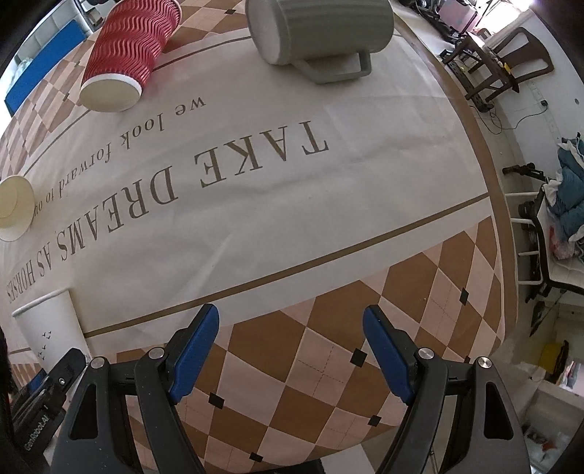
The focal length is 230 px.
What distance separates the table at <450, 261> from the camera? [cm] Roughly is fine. 17 cm from the camera.
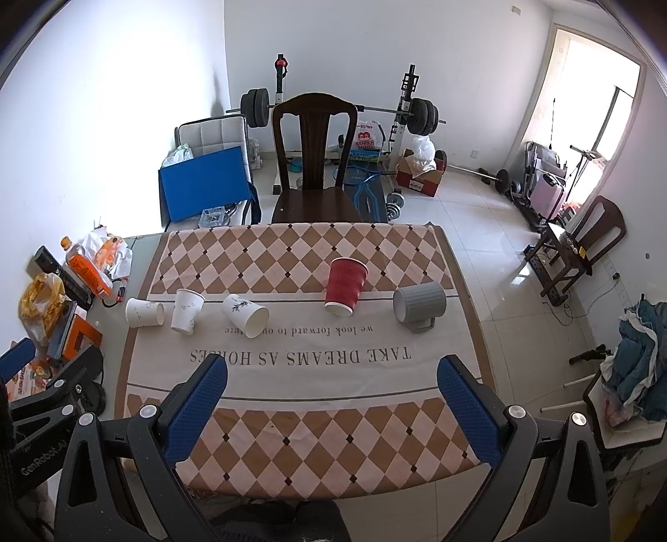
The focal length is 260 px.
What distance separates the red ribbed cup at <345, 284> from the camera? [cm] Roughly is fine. 56 cm from the camera.
